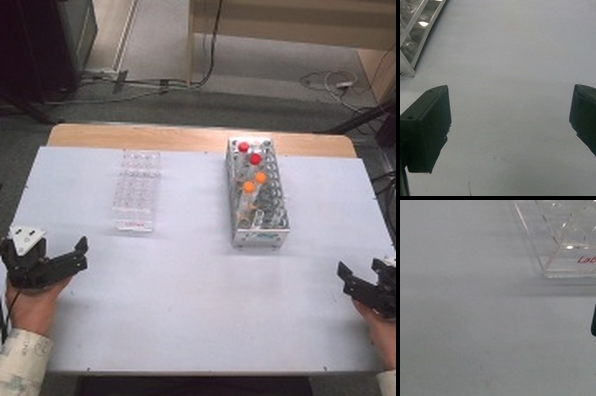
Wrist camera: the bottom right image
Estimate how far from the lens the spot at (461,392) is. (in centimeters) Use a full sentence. From the lens, the spot at (461,392) is about 14.6 cm away.
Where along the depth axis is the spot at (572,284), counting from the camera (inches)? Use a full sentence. Relative to the camera, the spot at (572,284) sits at a depth of 8.5 in.
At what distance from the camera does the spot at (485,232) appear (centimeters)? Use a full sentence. Measured from the camera, the spot at (485,232) is 23.1 cm away.
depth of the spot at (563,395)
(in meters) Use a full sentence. The z-distance from the camera to the spot at (563,395) is 0.161 m.
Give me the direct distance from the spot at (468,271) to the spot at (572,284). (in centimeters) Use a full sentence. The Euclidean distance from the spot at (468,271) to the spot at (572,284) measures 7.9 cm.
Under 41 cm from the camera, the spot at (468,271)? yes
